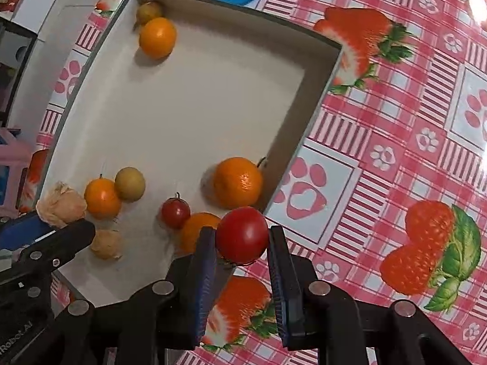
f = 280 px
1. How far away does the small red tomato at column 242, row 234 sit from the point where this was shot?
11.0 centimeters.
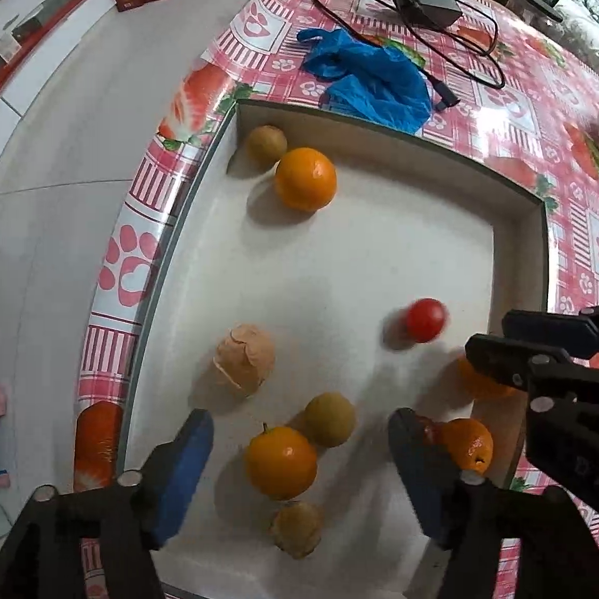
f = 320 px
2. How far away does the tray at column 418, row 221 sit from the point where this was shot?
17.8 centimeters.
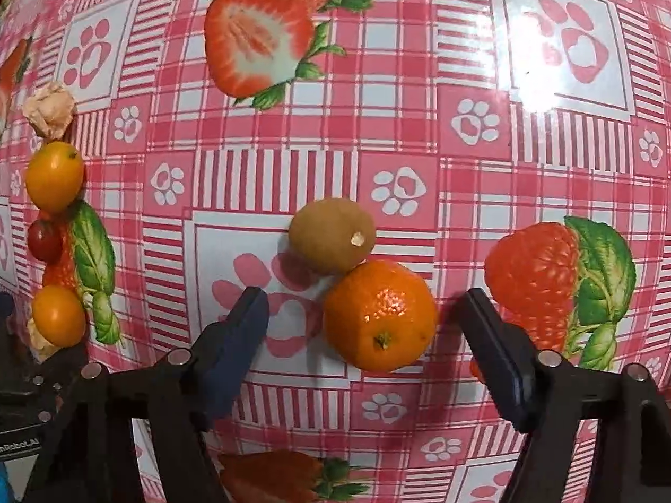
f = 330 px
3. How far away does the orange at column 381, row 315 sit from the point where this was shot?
9.1 centimeters.
